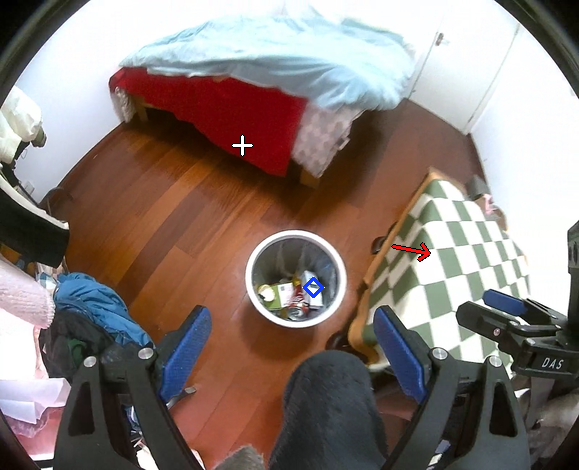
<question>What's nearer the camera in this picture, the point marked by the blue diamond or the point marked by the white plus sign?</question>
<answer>the point marked by the blue diamond</answer>
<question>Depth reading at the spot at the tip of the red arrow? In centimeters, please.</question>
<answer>approximately 43.2cm</answer>
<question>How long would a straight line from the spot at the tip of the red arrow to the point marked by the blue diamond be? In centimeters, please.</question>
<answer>approximately 33.3cm</answer>
